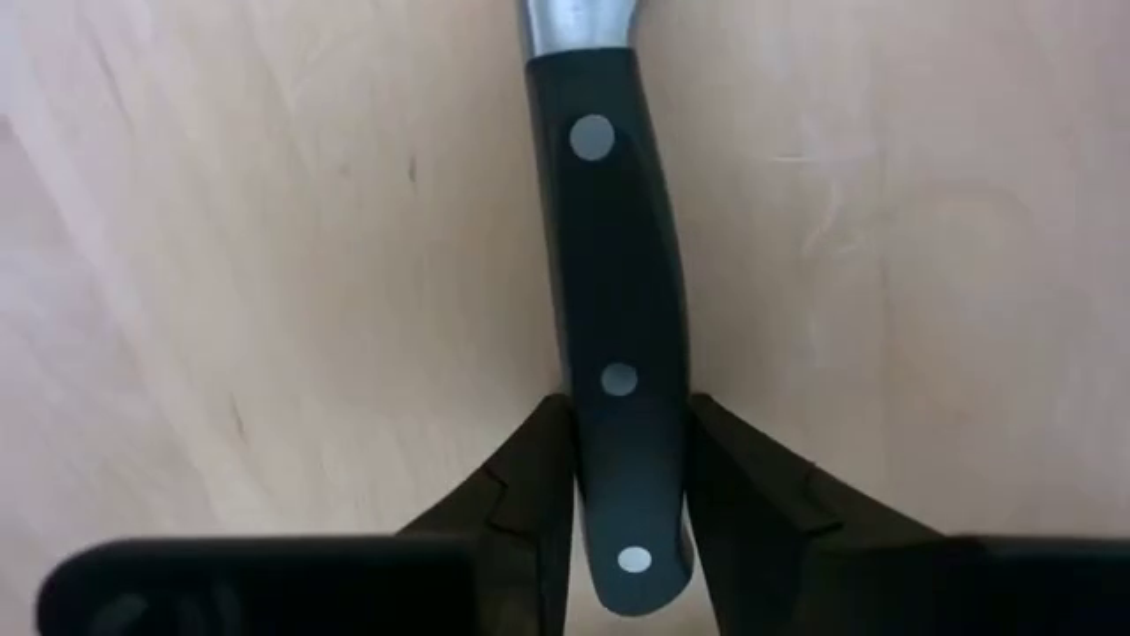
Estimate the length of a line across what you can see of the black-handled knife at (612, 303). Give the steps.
Real size: about 2.0 cm
Edge pixels: (556, 311), (682, 294)
Size in pixels = sqrt((682 - 556)^2 + (311 - 294)^2) = 127 px
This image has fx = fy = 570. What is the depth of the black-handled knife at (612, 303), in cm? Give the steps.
Distance = focal length * real size / size in pixels = 570 * 2.0 / 127 = 9.0 cm
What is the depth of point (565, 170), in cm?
8.2
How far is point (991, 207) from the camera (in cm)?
8.7
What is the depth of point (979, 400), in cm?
10.0
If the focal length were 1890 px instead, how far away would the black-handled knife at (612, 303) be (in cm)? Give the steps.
Distance = focal length * real size / size in pixels = 1890 * 2.0 / 127 = 29.8 cm
